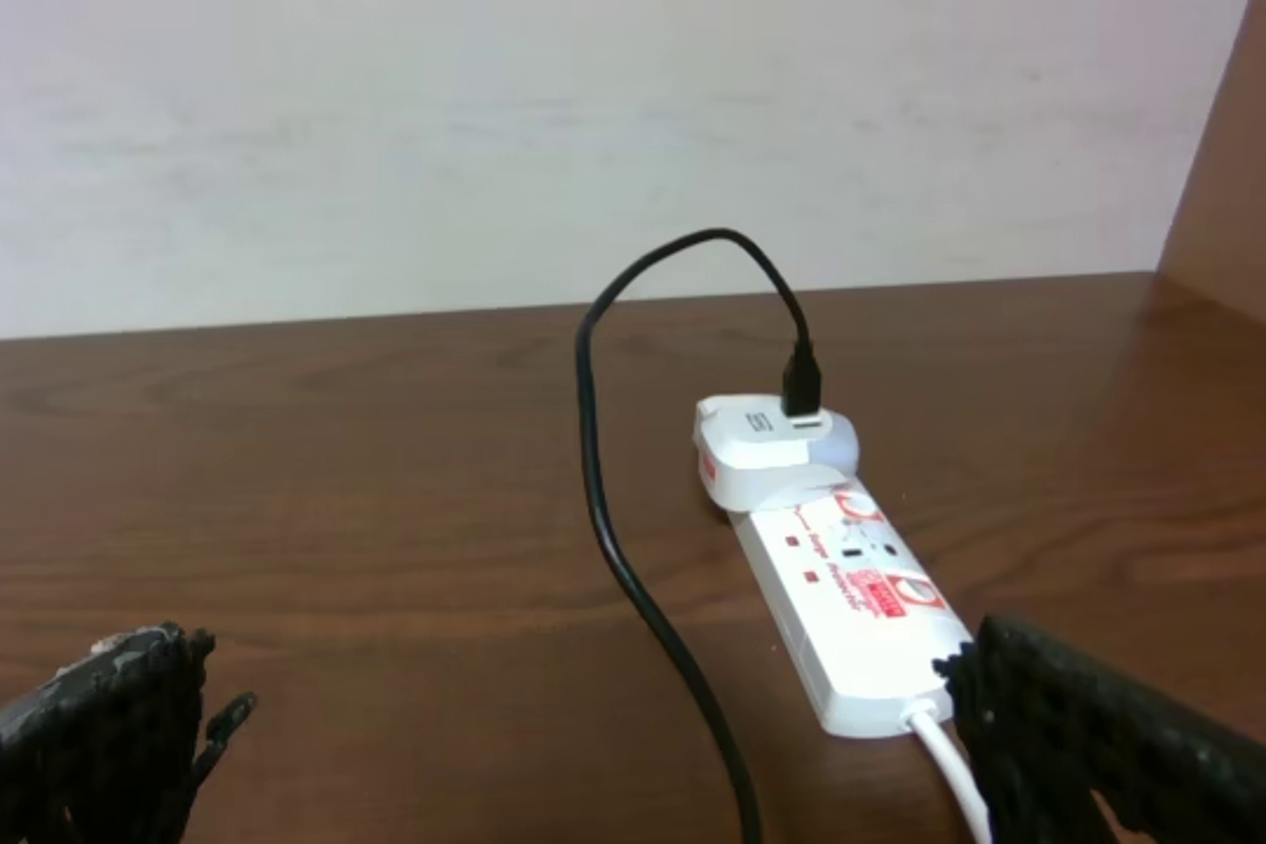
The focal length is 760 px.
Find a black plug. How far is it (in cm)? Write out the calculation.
Pixel: (802, 373)
Edge pixels: (801, 341), (801, 416)
Span in pixels = 416 - 341 = 75 px
Actual span ≈ 3.5 cm
Depth = focal length × actual span / span in pixels = 760 × 3.5 / 75 = 35.5 cm
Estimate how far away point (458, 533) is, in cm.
38.5
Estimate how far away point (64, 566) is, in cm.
37.7
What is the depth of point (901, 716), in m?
0.268
